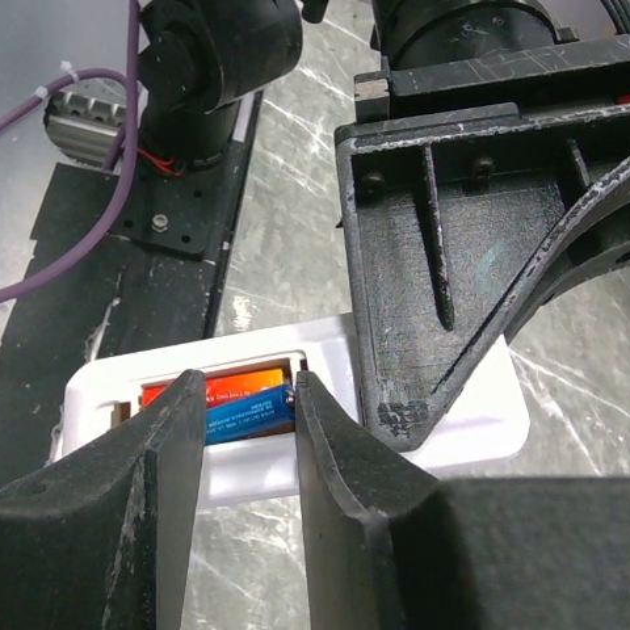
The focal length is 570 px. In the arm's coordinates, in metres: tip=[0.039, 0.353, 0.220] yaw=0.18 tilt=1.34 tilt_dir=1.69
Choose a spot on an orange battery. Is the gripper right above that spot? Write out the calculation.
Orange battery: pixel (227, 383)
Where the gripper would land: (240, 393)
Error right in the image ~ -0.003 m
Error up in the image ~ 0.005 m
Image right, in the arm's axes = (cos(yaw), sin(yaw)) = (cos(0.18), sin(0.18)) = (0.984, 0.179)
Image up, in the arm's axes = (-sin(yaw), cos(yaw)) = (-0.179, 0.984)
Move = error right * image right + error up * image up = -0.003 * (0.984, 0.179) + 0.005 * (-0.179, 0.984) = (-0.004, 0.004) m
Goal = tip + move = (0.039, 0.353) + (-0.004, 0.004) = (0.035, 0.357) m
Distance to move = sqrt((-0.004)**2 + 0.004**2) = 0.006 m
Lined up (within 0.02 m)? 0.006 < 0.02, so yes
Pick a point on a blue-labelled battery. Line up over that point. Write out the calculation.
Blue-labelled battery: pixel (251, 414)
Where the gripper would land: (240, 393)
Error right in the image ~ 0.003 m
Error up in the image ~ -0.007 m
Image right, in the arm's axes = (cos(yaw), sin(yaw)) = (cos(0.18), sin(0.18)) = (0.984, 0.179)
Image up, in the arm's axes = (-sin(yaw), cos(yaw)) = (-0.179, 0.984)
Move = error right * image right + error up * image up = 0.003 * (0.984, 0.179) + (-0.007) * (-0.179, 0.984) = (0.004, -0.006) m
Goal = tip + move = (0.039, 0.353) + (0.004, -0.006) = (0.043, 0.347) m
Distance to move = sqrt(0.004**2 + (-0.006)**2) = 0.007 m
Lined up before moving (within 0.02 m)? 0.007 < 0.02, so yes
